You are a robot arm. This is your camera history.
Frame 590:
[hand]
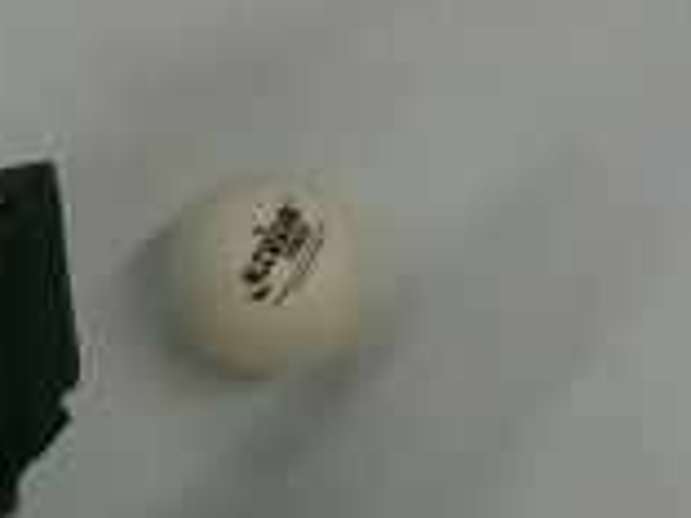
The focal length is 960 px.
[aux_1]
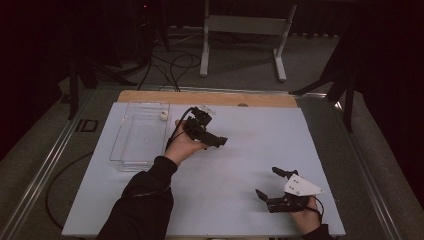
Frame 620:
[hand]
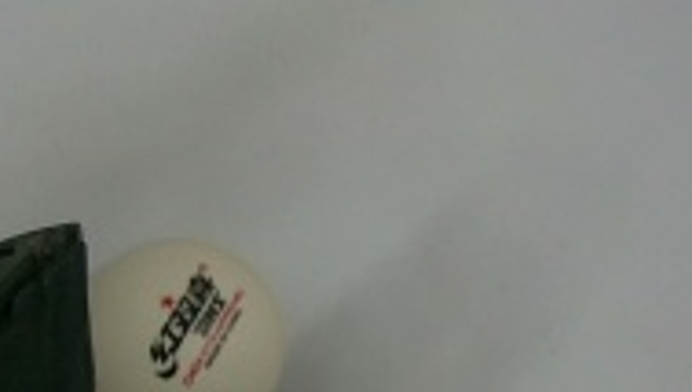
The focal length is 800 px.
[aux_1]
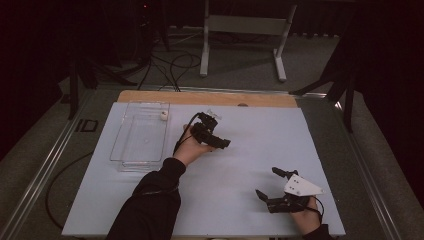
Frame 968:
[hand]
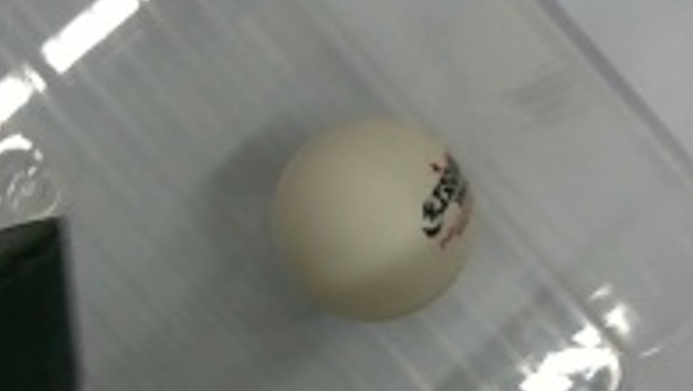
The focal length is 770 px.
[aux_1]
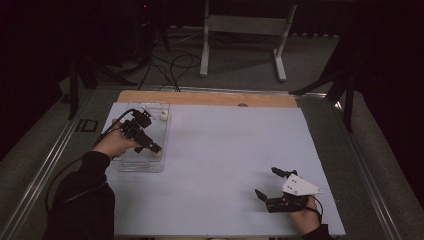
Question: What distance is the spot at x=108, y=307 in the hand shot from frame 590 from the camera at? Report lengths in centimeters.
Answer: Somewhere near 21.3 cm.

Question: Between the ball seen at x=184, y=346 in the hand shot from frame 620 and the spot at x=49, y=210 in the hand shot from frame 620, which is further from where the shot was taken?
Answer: That's the spot at x=49, y=210 in the hand shot from frame 620.

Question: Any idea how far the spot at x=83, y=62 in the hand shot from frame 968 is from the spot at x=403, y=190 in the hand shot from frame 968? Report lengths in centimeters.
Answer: Around 8.0 cm, point to point.

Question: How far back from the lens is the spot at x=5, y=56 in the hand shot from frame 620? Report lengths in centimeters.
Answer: Close to 19.1 cm.

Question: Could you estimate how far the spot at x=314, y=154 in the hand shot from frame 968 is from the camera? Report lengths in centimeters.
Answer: About 15.5 cm from the camera.

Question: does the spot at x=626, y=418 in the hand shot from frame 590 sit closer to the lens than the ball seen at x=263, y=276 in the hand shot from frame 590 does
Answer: No

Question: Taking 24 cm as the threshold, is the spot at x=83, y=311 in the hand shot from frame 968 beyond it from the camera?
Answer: No

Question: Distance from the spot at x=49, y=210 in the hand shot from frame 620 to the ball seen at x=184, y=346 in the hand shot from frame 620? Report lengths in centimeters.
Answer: It's about 6.4 cm.

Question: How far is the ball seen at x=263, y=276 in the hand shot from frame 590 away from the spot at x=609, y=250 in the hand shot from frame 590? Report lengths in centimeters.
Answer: They're about 9.3 cm apart.

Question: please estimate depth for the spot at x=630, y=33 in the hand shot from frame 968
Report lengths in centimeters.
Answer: It's 18.9 cm away.

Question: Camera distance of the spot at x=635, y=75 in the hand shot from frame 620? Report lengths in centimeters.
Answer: Around 22.9 cm.

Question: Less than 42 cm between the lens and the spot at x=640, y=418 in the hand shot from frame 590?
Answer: Yes

